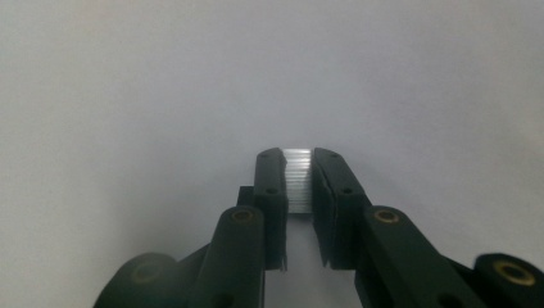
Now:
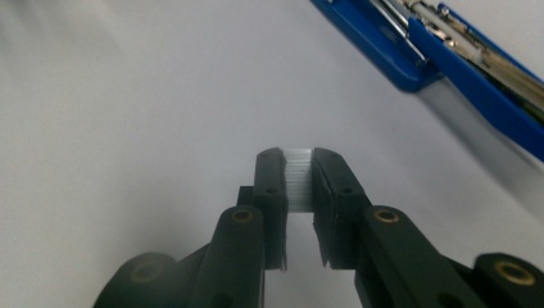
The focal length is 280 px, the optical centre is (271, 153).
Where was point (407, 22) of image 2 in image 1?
out of view
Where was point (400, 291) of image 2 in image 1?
on the gripper
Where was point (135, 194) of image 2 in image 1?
[166, 97]
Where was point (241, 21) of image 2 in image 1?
out of view
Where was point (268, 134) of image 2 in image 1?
[337, 24]
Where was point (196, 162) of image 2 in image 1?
[242, 59]
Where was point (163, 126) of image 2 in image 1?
[197, 12]
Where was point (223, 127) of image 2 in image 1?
[276, 15]
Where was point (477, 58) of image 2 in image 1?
out of view
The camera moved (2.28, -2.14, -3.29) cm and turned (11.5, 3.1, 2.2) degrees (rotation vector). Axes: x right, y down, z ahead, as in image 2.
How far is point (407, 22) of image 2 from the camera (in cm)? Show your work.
Match in image 1: out of view, so can't triangulate
Depth by eye ≈ 16.6 cm
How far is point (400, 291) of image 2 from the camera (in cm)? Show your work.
Match in image 1: it moves with the camera, so can't triangulate
Depth by eye ≈ 4.9 cm
